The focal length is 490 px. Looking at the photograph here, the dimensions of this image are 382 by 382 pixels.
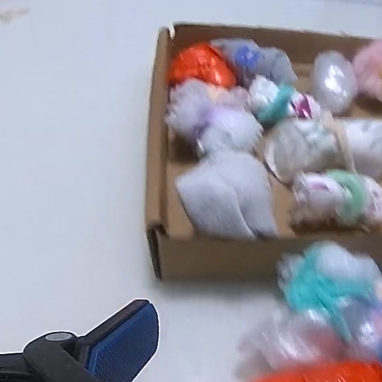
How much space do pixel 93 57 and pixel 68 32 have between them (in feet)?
0.209

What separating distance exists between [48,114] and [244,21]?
0.810 feet

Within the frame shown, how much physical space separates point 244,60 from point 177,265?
0.198 metres

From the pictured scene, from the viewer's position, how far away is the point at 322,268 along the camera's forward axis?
0.778 ft

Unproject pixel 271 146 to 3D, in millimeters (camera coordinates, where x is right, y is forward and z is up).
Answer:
(58, 346, 32)

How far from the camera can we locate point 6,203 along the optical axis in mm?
327

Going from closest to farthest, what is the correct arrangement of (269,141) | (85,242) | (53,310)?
1. (53,310)
2. (85,242)
3. (269,141)

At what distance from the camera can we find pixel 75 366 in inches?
3.45

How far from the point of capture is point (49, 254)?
11.76 inches

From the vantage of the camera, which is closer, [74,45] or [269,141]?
[269,141]

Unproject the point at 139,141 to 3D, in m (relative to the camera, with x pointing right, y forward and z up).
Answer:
(-0.041, 0.374, 0.038)

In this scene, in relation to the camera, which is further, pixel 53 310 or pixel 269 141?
pixel 269 141

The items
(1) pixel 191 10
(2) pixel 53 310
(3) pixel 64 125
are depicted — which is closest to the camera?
(2) pixel 53 310

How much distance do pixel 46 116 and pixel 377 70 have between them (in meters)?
0.283

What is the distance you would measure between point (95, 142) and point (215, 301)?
0.164 metres

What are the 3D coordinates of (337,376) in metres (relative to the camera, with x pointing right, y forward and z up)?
(0.067, 0.213, -0.090)

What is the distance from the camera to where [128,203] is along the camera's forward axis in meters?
0.331

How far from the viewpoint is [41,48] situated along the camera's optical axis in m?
0.467

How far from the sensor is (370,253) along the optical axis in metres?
0.266

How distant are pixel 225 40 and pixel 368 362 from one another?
0.941 feet

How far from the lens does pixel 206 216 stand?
0.249m

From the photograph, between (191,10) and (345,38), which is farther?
(191,10)

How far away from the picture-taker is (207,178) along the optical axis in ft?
0.827
